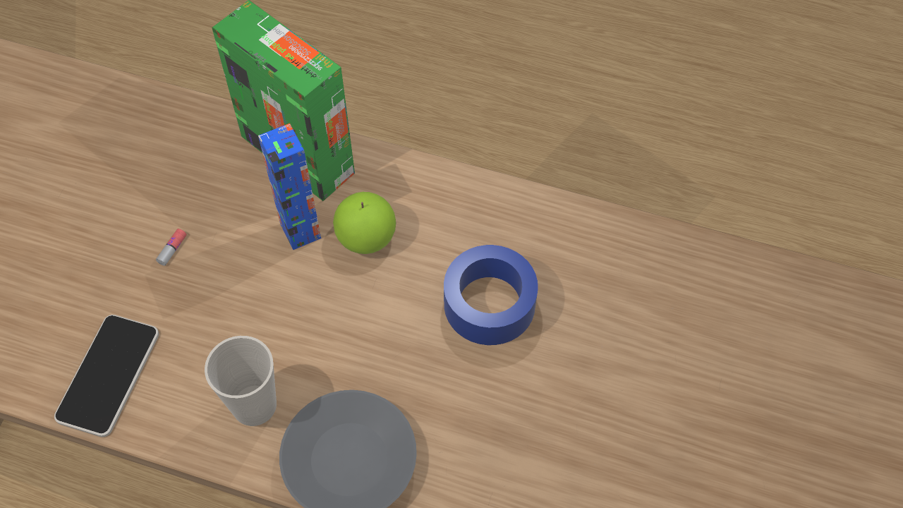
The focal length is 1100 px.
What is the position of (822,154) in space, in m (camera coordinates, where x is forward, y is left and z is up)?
(2.598, -0.876, 0.234)

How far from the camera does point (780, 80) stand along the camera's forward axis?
2.711 metres

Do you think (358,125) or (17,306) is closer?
(17,306)

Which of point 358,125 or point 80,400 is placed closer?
point 80,400

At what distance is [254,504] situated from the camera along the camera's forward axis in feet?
7.114

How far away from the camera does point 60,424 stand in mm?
1285

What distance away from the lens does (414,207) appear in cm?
144.1

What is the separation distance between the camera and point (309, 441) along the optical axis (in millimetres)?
1269

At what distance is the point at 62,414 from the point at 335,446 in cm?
32.3

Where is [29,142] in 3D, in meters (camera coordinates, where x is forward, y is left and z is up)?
(1.492, 0.572, 0.151)

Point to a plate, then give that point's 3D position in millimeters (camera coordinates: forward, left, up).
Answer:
(348, 452), at (1266, 119, -229)

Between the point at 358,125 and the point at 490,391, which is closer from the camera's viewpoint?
the point at 490,391

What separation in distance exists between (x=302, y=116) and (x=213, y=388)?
0.336 m

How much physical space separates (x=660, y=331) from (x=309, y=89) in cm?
51.5

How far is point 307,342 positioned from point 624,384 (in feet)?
1.269

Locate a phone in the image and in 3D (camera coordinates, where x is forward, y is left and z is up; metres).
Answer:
(106, 375), at (1.310, 0.410, -0.145)

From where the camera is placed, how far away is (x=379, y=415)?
1.280 metres

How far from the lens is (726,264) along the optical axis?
4.584 ft

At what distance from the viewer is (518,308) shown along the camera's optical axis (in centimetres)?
131.1
